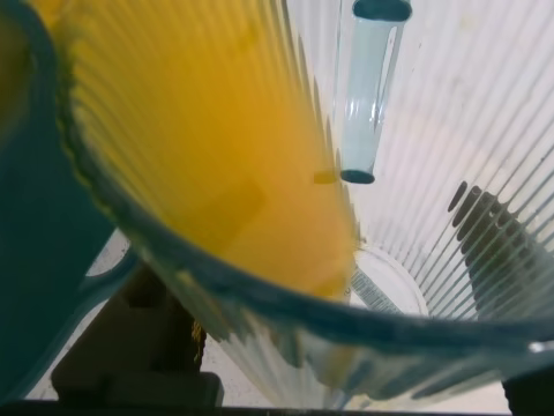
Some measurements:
- Straight-line distance, the spot at (x=1, y=28) to the spot at (x=44, y=186)?
A. 8 cm
B. 1 cm
C. 2 cm
D. 4 cm
- A. 8 cm
- Distance of the spot at (x=36, y=57) from the lens?
A. 89 cm
B. 8 cm
C. 40 cm
D. 18 cm
- D. 18 cm
- In the actual world, the spot at (x=50, y=193) is how far from the spot at (x=14, y=46)?
A. 12 cm
B. 7 cm
- B. 7 cm
- If I'm looking through this camera, how far away is the spot at (x=50, y=193)?
A. 27 cm
B. 16 cm
- B. 16 cm
- Estimate the camera's range to the spot at (x=12, y=87).
A. 18 cm
B. 28 cm
- A. 18 cm
- 29 cm — is the spot at (x=1, y=28) closer than that to the camera?
A. No
B. Yes
- B. Yes
- How far is the spot at (x=14, y=46) from where the picture was taken?
A. 18 cm
B. 32 cm
- A. 18 cm
- Check: the spot at (x=44, y=186) nearer than 32 cm to camera?
A. Yes
B. No
- A. Yes
